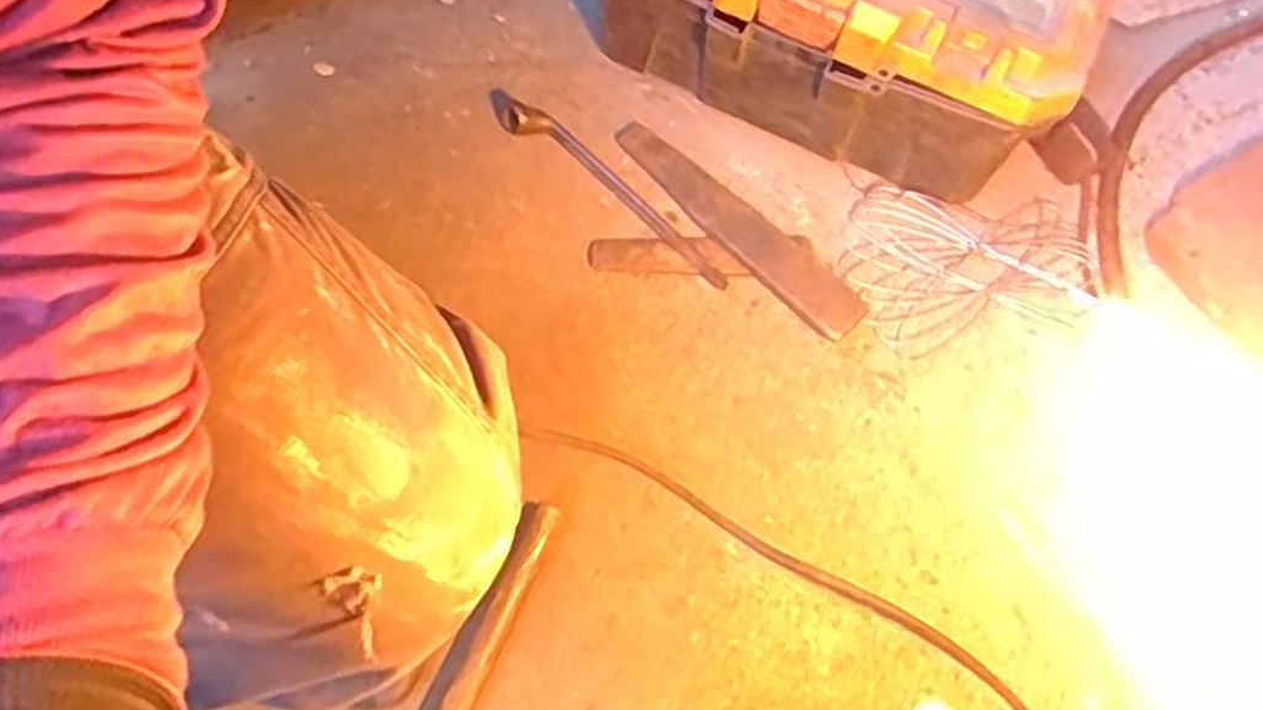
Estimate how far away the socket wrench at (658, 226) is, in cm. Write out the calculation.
Edge pixels: (490, 96), (727, 276)
Physical size across the line of sight: about 25.0 cm
Size in pixels = sqrt((727 - 490)^2 + (276 - 96)^2) = 298 px
Focal length: about 950 px
Distance from the camera = focal length * physical size / size in pixels = 950 * 25.0 / 298 = 79.7 cm
